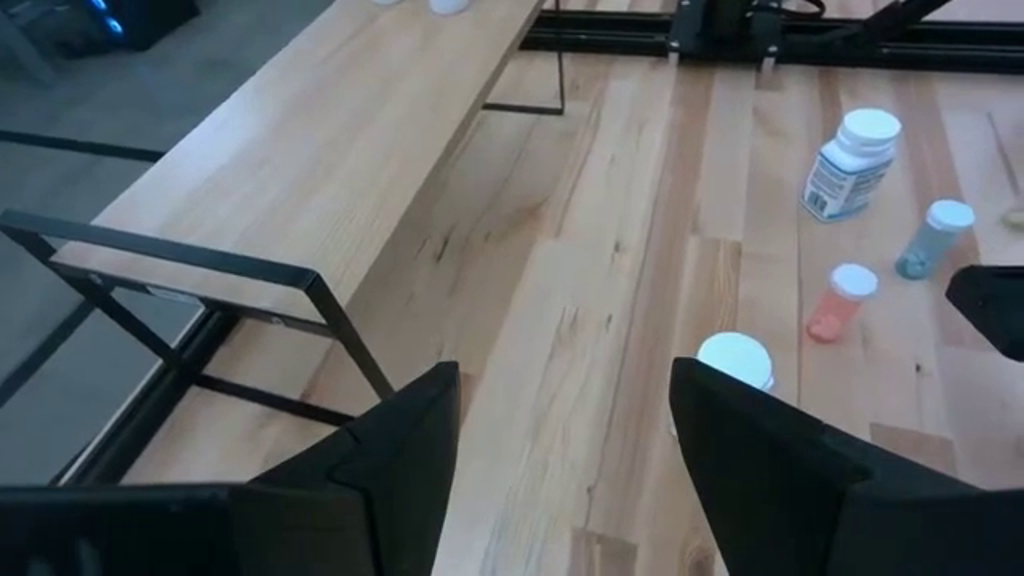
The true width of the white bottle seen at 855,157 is 55 millimeters.
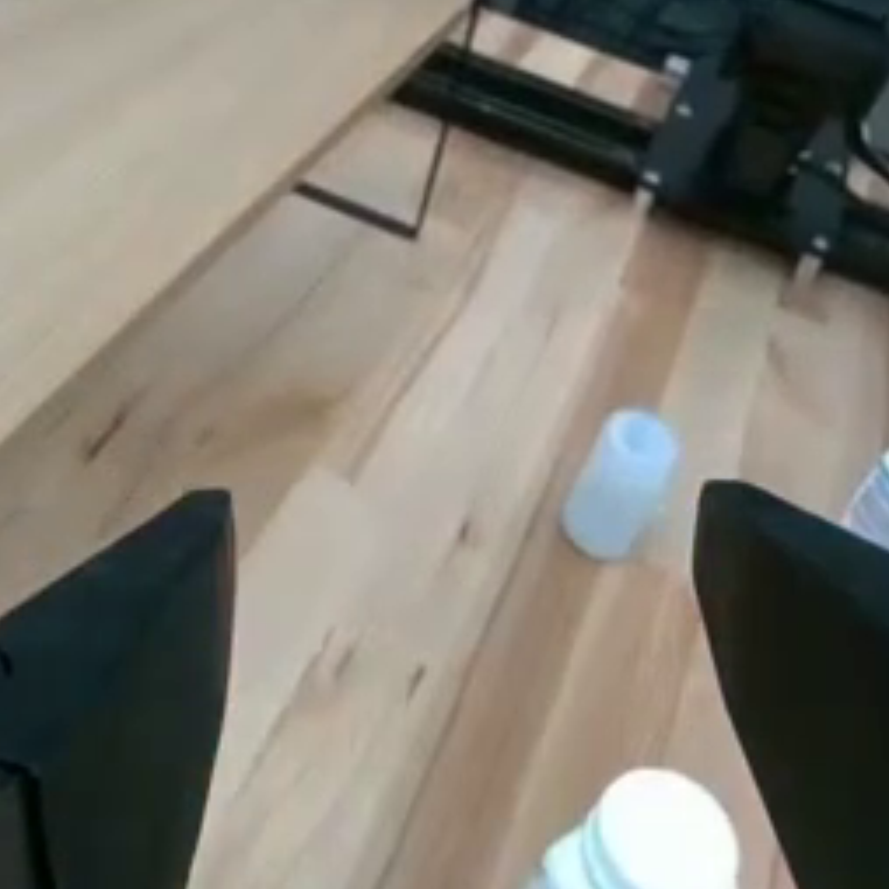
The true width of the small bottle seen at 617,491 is 35 millimeters.
